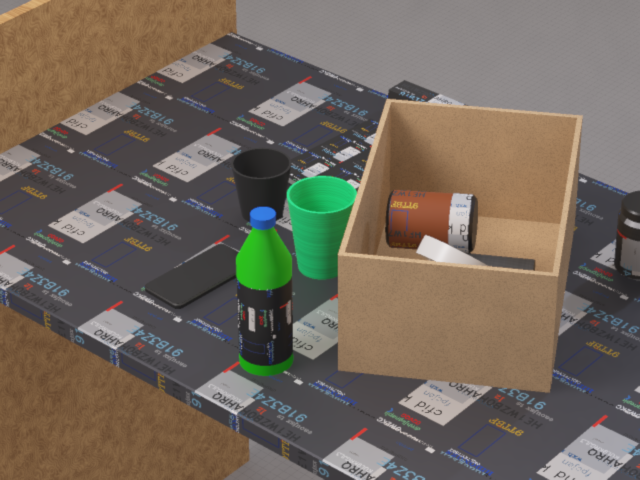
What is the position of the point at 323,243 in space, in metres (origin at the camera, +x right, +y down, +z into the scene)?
(0.004, 0.004, 2.692)

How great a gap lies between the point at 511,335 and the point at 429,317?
100 millimetres

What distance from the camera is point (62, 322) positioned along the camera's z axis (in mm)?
2662

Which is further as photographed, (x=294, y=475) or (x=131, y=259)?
(x=294, y=475)

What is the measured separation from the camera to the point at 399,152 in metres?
2.820

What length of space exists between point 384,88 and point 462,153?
216.8cm

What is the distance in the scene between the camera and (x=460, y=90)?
194.77 inches

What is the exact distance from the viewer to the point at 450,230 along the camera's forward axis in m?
2.616

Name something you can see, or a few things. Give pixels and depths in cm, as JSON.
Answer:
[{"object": "bottle", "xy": [264, 298], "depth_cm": 249.5}]

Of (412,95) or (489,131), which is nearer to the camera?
(489,131)

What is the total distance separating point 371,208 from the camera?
2.683 meters

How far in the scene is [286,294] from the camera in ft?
8.228

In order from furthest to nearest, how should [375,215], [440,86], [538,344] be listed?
[440,86] → [375,215] → [538,344]

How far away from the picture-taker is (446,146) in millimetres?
2801

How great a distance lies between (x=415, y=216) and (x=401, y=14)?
2709 millimetres

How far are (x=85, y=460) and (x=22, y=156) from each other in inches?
25.28

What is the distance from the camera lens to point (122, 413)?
135.95 inches

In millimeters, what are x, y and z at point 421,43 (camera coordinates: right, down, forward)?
(250, -483, 5145)
